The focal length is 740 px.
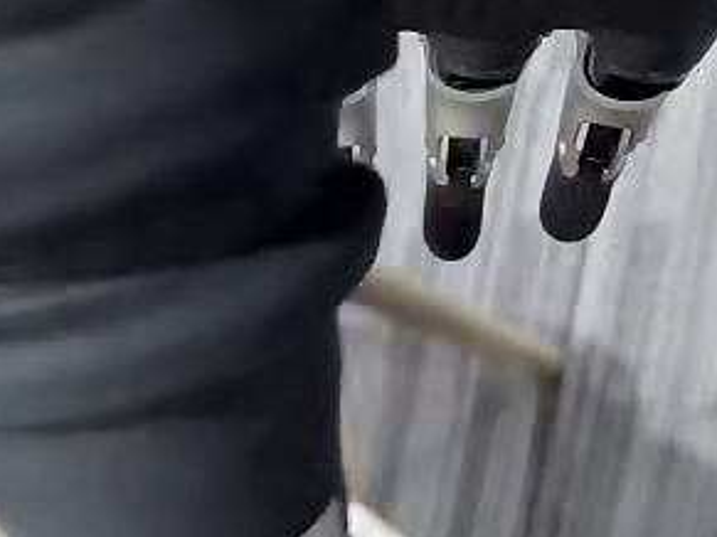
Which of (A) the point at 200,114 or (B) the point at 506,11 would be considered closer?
(A) the point at 200,114

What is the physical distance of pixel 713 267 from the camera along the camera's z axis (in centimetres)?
55.1

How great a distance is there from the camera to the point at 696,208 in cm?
56.6

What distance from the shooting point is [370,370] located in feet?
2.216

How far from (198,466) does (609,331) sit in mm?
561

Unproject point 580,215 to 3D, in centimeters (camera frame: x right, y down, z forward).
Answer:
(5.7, -1.4, 18.9)

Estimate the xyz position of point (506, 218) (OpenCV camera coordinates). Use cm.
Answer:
(12.8, -4.4, 64.4)

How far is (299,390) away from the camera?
0.063m

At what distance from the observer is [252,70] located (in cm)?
5.3

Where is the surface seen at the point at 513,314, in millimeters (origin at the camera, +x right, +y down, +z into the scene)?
(131, 39, 622)

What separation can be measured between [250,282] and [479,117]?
0.112 meters

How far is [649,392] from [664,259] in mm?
106

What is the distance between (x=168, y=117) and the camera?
0.167 ft

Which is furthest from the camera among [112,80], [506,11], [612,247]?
[612,247]

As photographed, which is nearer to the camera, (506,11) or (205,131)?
(205,131)

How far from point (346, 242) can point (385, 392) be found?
2.010ft

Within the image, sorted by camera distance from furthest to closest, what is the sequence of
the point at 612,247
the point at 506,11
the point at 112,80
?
the point at 612,247 → the point at 506,11 → the point at 112,80

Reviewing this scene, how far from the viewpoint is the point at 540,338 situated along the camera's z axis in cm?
60.5

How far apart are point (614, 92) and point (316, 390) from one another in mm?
105

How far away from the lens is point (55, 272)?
0.055m

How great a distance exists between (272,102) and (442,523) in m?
0.607

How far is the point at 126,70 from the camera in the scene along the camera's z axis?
49 mm

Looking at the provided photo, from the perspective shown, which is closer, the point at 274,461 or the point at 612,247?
the point at 274,461
